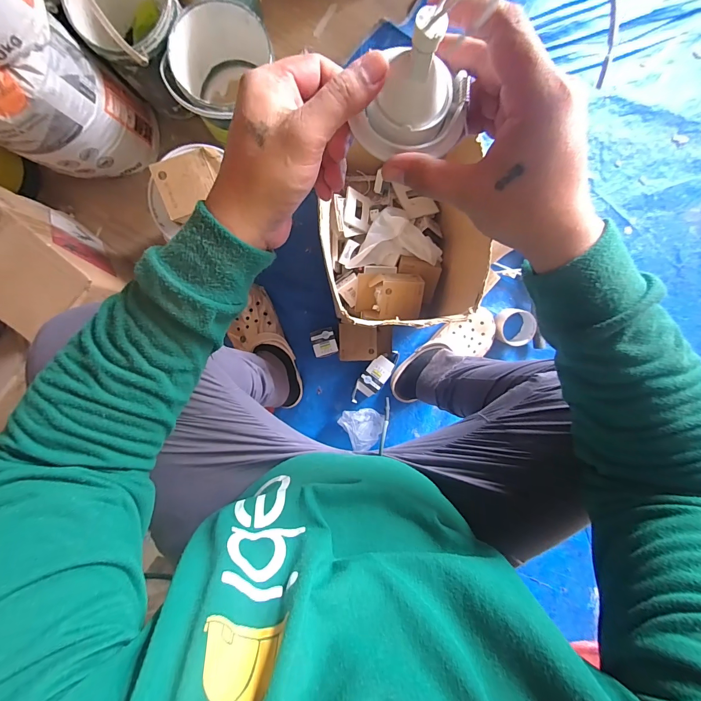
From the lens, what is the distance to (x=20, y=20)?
1.426 feet

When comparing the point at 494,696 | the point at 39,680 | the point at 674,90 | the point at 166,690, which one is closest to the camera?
the point at 39,680

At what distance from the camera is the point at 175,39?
56.9 cm

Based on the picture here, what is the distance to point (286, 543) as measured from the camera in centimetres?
29.5

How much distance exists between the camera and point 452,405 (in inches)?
24.01

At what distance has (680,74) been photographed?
0.841 m

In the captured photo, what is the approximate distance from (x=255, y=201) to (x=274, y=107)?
55mm

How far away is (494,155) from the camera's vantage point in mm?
207

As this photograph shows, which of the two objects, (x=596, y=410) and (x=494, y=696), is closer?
(x=494, y=696)

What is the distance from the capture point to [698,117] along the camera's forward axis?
84.8 cm

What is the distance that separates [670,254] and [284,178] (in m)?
1.089

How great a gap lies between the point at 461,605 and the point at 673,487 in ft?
0.574

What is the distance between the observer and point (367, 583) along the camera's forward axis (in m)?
0.265

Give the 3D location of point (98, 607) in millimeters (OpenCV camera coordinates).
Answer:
(-138, 140, 189)

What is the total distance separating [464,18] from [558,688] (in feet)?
1.205

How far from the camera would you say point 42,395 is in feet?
0.767

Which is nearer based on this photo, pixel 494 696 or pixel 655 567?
pixel 494 696

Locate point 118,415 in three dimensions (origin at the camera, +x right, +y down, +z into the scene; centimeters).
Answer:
(-16.6, 4.7, 24.8)

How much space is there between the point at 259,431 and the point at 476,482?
273 millimetres

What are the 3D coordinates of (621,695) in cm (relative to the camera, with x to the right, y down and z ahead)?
(14.9, 18.9, 18.9)

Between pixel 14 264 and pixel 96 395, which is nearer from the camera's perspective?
pixel 96 395

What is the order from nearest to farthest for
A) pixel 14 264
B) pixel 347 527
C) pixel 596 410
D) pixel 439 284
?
pixel 596 410, pixel 347 527, pixel 14 264, pixel 439 284

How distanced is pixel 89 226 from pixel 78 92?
0.969ft
